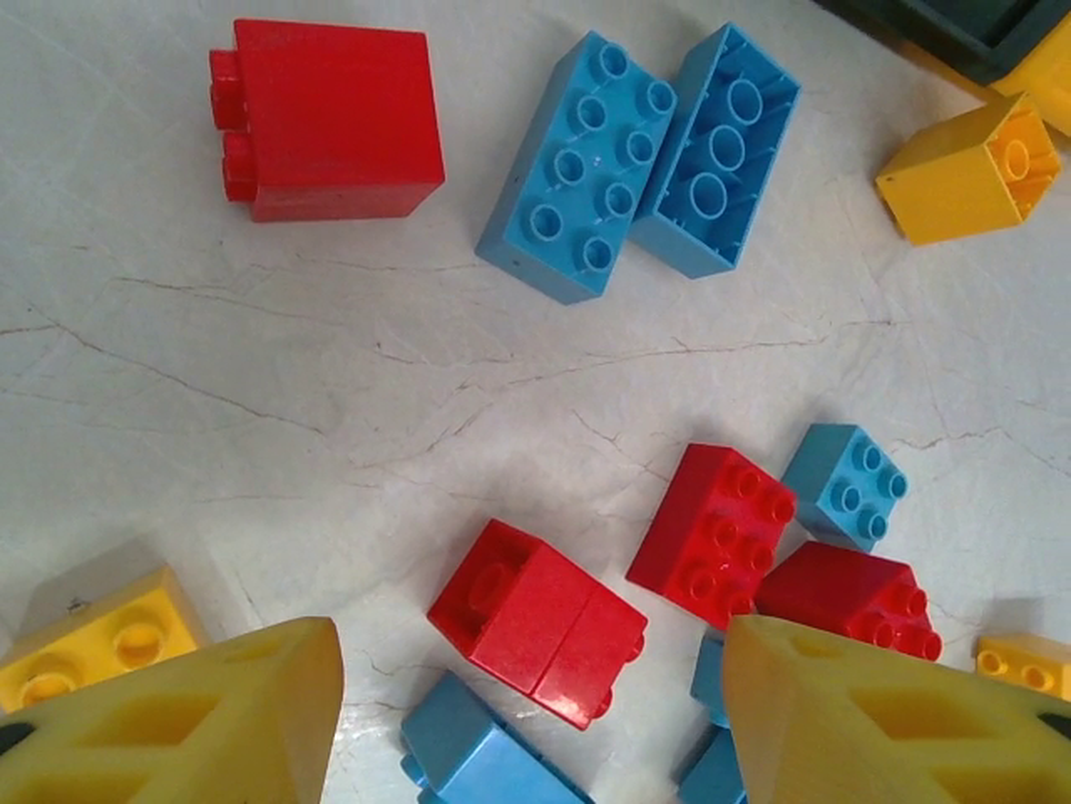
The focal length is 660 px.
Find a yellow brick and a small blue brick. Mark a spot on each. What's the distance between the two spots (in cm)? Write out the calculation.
Yellow brick: at (976, 171), depth ≈ 21.1 cm
Small blue brick: at (845, 481), depth ≈ 21.2 cm
Gap in the image plane ≈ 10.9 cm
Depth gap = 21.2 - 21.1 = 0.1 cm
Distance = sqrt(gap in the image plane^2 + depth gap^2) = sqrt(10.9^2 + 0.1^2) = 10.9 cm
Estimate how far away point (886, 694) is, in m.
0.069
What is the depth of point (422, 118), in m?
0.139
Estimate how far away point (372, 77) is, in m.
0.134
